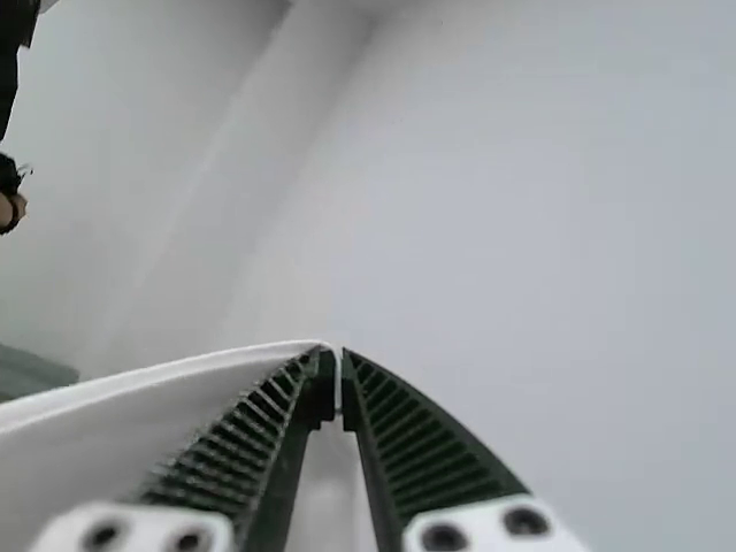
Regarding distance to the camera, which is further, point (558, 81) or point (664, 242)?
point (558, 81)

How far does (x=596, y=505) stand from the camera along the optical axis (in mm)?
444

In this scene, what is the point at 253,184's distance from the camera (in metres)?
1.21

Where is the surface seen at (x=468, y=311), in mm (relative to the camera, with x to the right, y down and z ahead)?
(132, 50, 644)

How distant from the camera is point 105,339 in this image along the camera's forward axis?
1.23 metres

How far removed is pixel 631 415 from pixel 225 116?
3.544 ft

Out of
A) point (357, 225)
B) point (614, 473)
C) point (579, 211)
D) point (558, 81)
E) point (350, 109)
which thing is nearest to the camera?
point (614, 473)

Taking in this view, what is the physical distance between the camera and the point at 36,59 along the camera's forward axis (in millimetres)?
1115

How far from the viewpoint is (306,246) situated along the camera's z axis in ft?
3.34

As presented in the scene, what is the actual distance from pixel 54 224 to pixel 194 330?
38.8cm

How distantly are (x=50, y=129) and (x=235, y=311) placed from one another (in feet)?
1.85

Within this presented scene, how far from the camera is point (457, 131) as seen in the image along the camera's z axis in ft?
2.65

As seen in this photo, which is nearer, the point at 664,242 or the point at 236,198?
the point at 664,242

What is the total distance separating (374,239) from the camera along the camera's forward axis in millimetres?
857

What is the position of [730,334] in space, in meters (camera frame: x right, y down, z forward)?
(0.298, 0.051, 0.422)

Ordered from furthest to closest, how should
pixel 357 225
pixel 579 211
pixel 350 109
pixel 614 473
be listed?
1. pixel 350 109
2. pixel 357 225
3. pixel 579 211
4. pixel 614 473

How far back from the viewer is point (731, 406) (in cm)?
40.1

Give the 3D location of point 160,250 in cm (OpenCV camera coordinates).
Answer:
(-47.3, -4.7, 123.0)

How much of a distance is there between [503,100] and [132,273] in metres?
0.92

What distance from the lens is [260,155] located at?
1215mm

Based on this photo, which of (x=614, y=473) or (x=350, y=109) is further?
(x=350, y=109)

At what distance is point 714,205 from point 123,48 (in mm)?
1180

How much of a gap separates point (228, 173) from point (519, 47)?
28.04 inches
